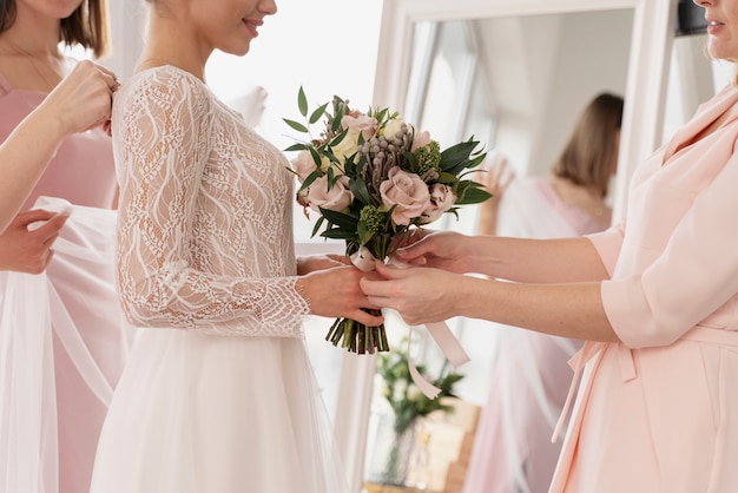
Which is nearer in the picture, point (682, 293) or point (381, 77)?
point (682, 293)

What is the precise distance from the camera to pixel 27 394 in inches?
91.7

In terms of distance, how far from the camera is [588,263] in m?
2.37

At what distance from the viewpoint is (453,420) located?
336 centimetres

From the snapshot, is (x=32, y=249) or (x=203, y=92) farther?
(x=32, y=249)

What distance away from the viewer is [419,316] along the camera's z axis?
2014 millimetres

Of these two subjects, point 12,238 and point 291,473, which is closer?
point 291,473

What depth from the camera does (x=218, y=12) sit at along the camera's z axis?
6.83ft

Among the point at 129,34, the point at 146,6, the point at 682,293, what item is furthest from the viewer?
the point at 129,34

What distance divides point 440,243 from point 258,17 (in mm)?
755

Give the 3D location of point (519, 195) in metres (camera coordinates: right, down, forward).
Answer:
(0.56, -0.19, 3.29)

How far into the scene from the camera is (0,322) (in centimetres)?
240

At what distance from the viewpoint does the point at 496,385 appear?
3.26 meters

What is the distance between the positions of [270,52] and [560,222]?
1.47 metres

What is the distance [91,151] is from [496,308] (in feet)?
4.46

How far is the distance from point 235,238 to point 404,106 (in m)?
1.78

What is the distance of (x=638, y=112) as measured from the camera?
120 inches

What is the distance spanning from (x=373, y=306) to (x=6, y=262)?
98cm

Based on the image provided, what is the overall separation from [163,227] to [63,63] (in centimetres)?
119

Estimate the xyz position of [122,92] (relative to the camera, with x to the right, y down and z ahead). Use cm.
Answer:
(-54, -33, 193)

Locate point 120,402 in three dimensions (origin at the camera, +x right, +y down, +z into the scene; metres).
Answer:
(-0.54, 0.34, 1.93)

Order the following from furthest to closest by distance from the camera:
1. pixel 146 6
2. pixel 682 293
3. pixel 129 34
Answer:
1. pixel 129 34
2. pixel 146 6
3. pixel 682 293

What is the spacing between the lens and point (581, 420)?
203 centimetres
